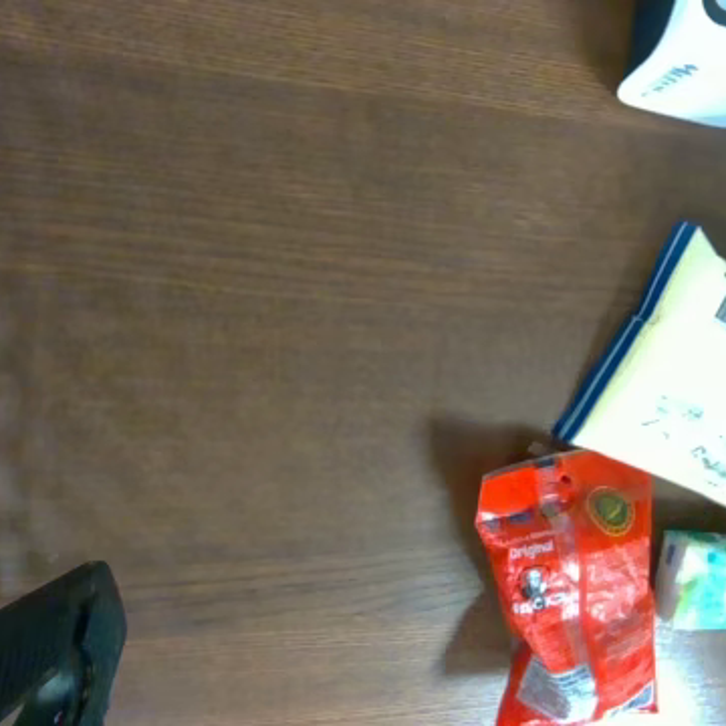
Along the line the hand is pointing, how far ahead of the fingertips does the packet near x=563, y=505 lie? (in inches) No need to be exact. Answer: 8 inches.
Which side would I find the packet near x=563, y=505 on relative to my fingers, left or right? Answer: Going by the photo, right.
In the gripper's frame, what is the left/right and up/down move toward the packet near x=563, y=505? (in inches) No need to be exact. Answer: It's 2 inches to the right and 6 inches down in the gripper's frame.
